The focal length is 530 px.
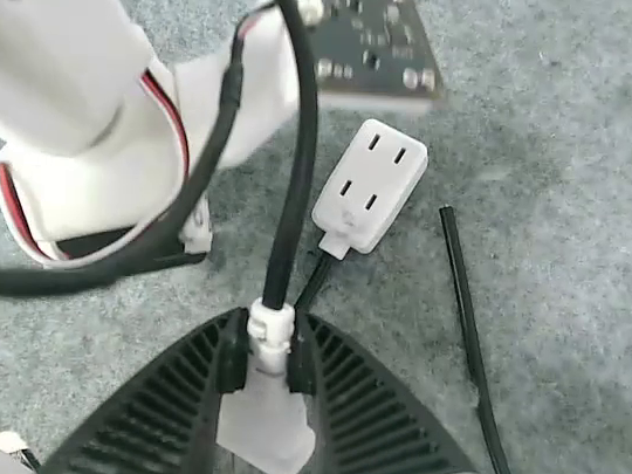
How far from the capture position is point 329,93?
16.1 centimetres

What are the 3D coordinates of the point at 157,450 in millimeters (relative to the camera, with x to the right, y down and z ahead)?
(-25, 34, 84)

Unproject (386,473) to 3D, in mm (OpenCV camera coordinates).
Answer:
(11, 37, 84)

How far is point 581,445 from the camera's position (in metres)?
0.208

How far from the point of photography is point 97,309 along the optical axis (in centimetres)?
24.7

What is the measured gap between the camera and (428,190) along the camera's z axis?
24.4cm

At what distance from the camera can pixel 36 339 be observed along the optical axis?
0.246m

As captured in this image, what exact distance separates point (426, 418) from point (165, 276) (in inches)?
7.07

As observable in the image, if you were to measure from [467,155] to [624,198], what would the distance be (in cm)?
6.5

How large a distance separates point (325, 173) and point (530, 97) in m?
0.098

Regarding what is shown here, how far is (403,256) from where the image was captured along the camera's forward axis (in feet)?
0.787

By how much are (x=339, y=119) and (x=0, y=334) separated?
192 mm

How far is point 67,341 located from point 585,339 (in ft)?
0.735

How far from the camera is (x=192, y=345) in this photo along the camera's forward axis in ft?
0.362

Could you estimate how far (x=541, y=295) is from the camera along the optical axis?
0.737 feet

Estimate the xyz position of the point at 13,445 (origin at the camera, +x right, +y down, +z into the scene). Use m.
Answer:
(-0.136, 0.093, 0.233)

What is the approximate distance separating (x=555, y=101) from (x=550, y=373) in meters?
0.119

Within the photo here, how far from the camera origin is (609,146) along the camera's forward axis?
23.7cm
